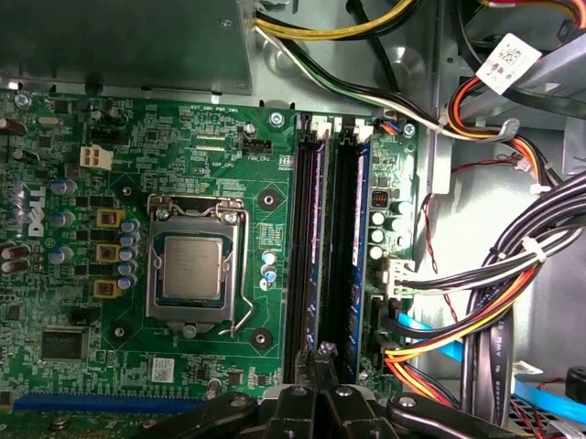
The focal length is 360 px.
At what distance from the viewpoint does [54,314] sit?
0.190m

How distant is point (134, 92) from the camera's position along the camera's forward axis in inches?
7.81

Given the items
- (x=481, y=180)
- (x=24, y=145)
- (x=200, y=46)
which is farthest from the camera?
(x=481, y=180)

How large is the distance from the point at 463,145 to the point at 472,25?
6.4cm

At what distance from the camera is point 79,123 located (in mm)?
189

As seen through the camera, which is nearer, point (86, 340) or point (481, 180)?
point (86, 340)

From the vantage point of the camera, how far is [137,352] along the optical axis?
19.3 centimetres

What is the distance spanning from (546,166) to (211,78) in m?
0.169

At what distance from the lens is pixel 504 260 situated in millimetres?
155

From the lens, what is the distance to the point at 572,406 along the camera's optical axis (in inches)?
6.54

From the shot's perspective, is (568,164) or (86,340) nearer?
(568,164)

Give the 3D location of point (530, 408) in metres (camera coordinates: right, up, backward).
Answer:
(0.118, -0.091, -0.178)

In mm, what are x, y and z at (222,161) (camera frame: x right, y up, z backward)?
(-37, 34, -194)

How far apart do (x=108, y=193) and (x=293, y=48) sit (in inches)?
4.82

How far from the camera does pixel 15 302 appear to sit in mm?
189

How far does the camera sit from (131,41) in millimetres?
145

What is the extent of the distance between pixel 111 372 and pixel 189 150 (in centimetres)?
12.6

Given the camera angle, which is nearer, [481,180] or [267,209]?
[267,209]

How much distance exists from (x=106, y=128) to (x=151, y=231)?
0.196 feet

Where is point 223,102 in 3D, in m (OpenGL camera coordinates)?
(-0.037, 0.067, -0.200)

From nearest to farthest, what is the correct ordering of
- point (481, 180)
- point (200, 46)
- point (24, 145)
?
1. point (200, 46)
2. point (24, 145)
3. point (481, 180)

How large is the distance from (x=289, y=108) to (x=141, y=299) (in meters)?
0.132

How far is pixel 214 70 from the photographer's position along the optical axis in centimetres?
17.1
